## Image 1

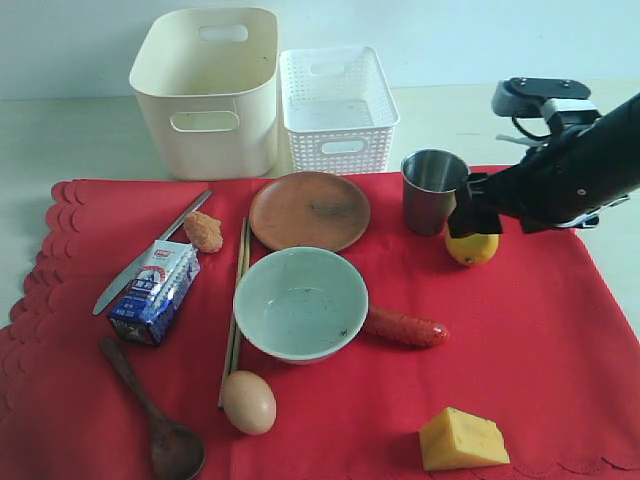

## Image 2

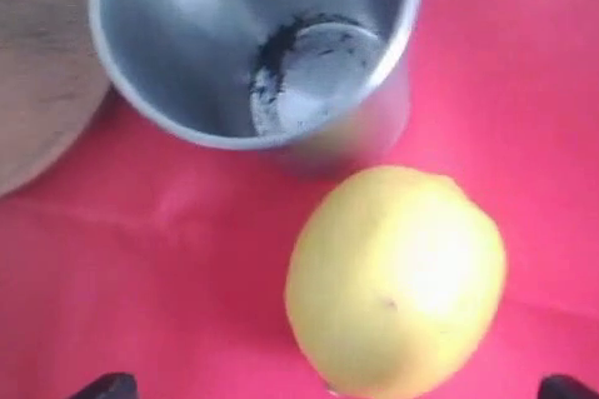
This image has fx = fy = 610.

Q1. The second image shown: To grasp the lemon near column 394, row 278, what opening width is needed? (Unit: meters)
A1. 0.060 m

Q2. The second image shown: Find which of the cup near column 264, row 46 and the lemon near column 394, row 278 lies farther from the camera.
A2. the cup

